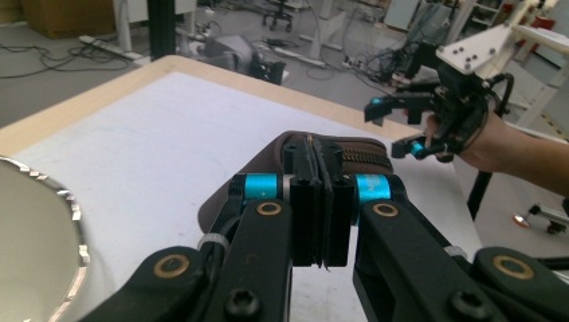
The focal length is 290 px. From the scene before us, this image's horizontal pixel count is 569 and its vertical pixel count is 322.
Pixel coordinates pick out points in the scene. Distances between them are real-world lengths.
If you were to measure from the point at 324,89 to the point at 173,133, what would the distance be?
1.942 m

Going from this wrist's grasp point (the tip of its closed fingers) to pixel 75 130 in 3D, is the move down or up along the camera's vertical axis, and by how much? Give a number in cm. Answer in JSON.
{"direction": "up", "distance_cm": 4.3}

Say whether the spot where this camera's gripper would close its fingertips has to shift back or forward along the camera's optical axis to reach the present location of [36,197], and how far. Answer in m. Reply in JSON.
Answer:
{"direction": "forward", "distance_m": 0.054}

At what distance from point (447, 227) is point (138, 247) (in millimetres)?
333

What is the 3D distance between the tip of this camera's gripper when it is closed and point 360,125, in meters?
0.441

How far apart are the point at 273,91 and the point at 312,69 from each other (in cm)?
204.4

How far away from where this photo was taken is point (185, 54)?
1970 millimetres

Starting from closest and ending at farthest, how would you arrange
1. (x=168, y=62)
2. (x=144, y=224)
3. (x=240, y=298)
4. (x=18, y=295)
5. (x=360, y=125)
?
(x=240, y=298)
(x=18, y=295)
(x=144, y=224)
(x=360, y=125)
(x=168, y=62)

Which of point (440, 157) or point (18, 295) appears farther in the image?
point (440, 157)

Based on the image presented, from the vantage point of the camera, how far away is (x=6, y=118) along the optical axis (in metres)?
1.233

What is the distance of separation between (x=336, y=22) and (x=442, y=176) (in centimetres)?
258.2

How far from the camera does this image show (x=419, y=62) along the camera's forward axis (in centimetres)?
247.5

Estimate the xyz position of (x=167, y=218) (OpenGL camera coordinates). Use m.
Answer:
(-0.110, -0.053, -0.272)

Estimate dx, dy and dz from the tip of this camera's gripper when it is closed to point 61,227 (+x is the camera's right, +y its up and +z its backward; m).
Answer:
(-0.138, -0.031, -0.053)

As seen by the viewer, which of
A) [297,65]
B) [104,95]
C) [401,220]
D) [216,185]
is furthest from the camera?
[297,65]

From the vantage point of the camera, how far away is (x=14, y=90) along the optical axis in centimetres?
139.7

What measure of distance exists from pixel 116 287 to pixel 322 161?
20.4 centimetres

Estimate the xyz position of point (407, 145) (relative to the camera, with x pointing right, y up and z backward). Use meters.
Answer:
(0.136, 0.017, -0.322)

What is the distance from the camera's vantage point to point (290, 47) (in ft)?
9.123

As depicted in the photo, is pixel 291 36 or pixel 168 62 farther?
pixel 291 36

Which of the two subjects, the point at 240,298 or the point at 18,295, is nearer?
the point at 240,298

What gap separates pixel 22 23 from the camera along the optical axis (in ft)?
6.544

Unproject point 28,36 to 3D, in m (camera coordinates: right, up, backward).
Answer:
(-1.650, 0.801, -1.867)

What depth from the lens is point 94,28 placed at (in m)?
2.088

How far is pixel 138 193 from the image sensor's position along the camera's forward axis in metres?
0.286

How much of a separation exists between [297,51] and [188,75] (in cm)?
239.5

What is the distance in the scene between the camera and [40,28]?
6.288 ft
